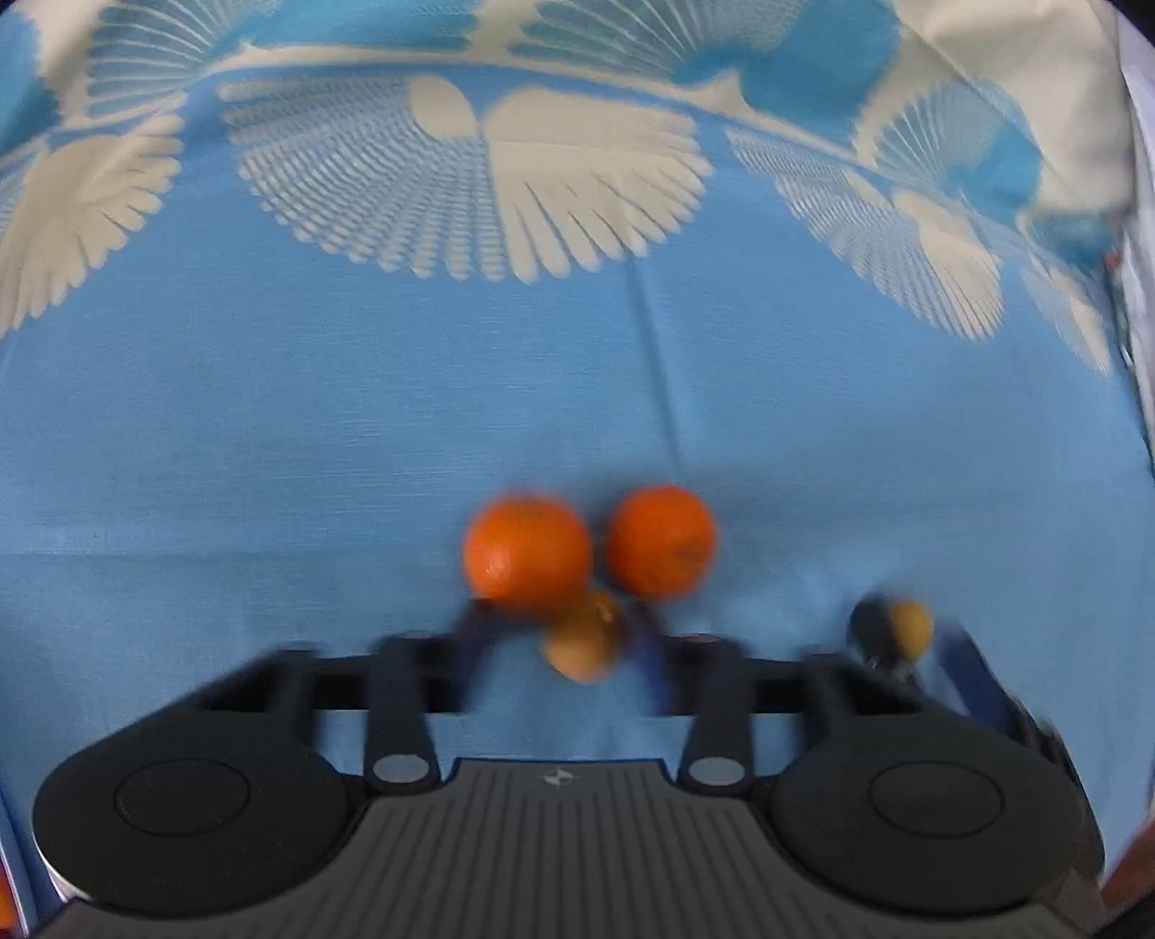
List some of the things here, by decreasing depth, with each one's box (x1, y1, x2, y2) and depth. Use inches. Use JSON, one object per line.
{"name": "orange fruit", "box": [888, 599, 934, 662], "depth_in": 6.3}
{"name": "orange fruit", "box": [607, 485, 718, 600], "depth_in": 6.2}
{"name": "orange fruit", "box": [542, 590, 624, 683], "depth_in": 5.9}
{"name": "orange fruit", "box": [463, 495, 593, 615], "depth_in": 5.7}

